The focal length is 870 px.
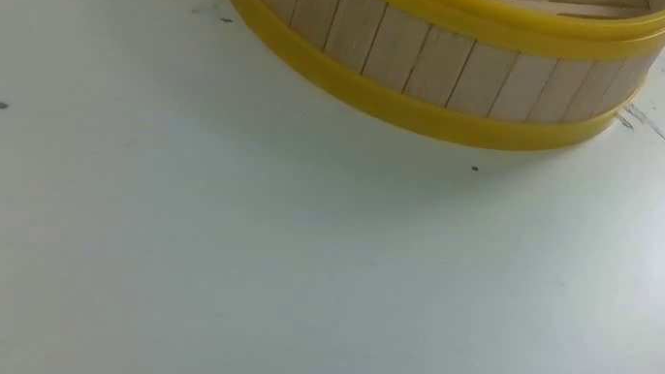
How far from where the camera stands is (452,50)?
1.132 ft

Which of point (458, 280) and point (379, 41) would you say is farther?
point (379, 41)

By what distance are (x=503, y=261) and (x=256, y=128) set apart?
0.360ft

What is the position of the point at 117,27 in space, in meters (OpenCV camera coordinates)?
(-0.085, -0.064, 0.364)

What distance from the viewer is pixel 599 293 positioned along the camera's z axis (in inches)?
13.30

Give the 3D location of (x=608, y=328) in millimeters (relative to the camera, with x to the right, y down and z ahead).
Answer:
(105, 54, 325)

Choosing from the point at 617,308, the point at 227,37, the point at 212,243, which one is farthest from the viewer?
the point at 227,37

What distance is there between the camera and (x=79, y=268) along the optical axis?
28.1cm

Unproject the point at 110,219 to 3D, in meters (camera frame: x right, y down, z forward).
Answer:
(-0.072, 0.011, 0.298)

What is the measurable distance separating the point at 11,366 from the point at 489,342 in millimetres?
153

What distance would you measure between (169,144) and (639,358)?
0.630 ft

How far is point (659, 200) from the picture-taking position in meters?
0.397

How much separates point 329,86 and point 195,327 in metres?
0.136

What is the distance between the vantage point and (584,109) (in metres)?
0.382

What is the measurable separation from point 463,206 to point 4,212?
0.550ft

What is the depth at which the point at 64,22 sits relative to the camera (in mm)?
358

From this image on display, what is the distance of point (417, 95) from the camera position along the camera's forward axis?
14.31 inches

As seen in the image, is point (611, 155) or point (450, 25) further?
point (611, 155)

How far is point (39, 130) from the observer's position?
1.036ft

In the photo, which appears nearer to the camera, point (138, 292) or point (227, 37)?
point (138, 292)

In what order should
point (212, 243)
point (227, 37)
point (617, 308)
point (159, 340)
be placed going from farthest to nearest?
1. point (227, 37)
2. point (617, 308)
3. point (212, 243)
4. point (159, 340)

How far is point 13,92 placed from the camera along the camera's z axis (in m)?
0.325

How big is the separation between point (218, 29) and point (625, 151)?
19.7 centimetres
